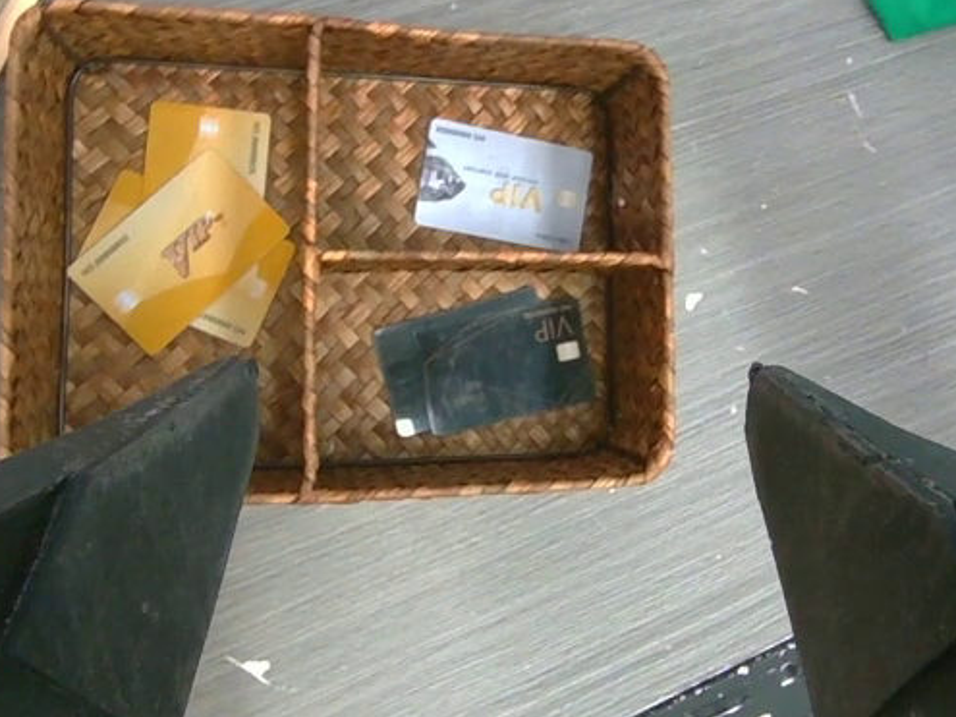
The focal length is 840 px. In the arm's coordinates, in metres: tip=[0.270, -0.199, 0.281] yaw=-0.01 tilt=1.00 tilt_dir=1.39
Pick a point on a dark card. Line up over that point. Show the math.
Dark card: at (483, 360)
Spot straight below the gripper: (371, 370)
Error right in the picture ≈ 0.055 m
Error up in the picture ≈ 0.005 m
Picture right, in the arm's axes = (cos(yaw), sin(yaw)) = (cos(-0.01), sin(-0.01)) = (1.000, -0.010)
Picture up, in the arm's axes = (-sin(yaw), cos(yaw)) = (0.010, 1.000)
Move = error right * picture right + error up * picture up = 0.055 * (1.000, -0.010) + 0.005 * (0.010, 1.000) = (0.055, 0.004) m
Target = tip + move = (0.270, -0.199) + (0.055, 0.004) = (0.325, -0.195) m
Length of the move = sqrt(0.055^2 + 0.004^2) = 0.055 m
Already lined up (within 0.02 m)? 0.055 >= 0.02, so no
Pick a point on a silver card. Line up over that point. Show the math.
Silver card: at (506, 186)
Spot straight below the gripper: (371, 370)
Error right in the picture ≈ 0.066 m
Error up in the picture ≈ 0.092 m
Picture right, in the arm's axes = (cos(yaw), sin(yaw)) = (cos(-0.01), sin(-0.01)) = (1.000, -0.010)
Picture up, in the arm's axes = (-sin(yaw), cos(yaw)) = (0.010, 1.000)
Move = error right * picture right + error up * picture up = 0.066 * (1.000, -0.010) + 0.092 * (0.010, 1.000) = (0.067, 0.091) m
Target = tip + move = (0.270, -0.199) + (0.067, 0.091) = (0.337, -0.108) m
Length of the move = sqrt(0.067^2 + 0.091^2) = 0.113 m
Already lined up (within 0.02 m)? 0.113 >= 0.02, so no
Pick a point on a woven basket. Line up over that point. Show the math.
Woven basket: at (468, 39)
Spot straight below the gripper: (371, 370)
Error right in the picture ≈ 0.031 m
Error up in the picture ≈ 0.136 m
Picture right, in the arm's axes = (cos(yaw), sin(yaw)) = (cos(-0.01), sin(-0.01)) = (1.000, -0.010)
Picture up, in the arm's axes = (-sin(yaw), cos(yaw)) = (0.010, 1.000)
Move = error right * picture right + error up * picture up = 0.031 * (1.000, -0.010) + 0.136 * (0.010, 1.000) = (0.032, 0.136) m
Target = tip + move = (0.270, -0.199) + (0.032, 0.136) = (0.302, -0.063) m
Length of the move = sqrt(0.032^2 + 0.136^2) = 0.140 m
Already lined up (within 0.02 m)? 0.140 >= 0.02, so no
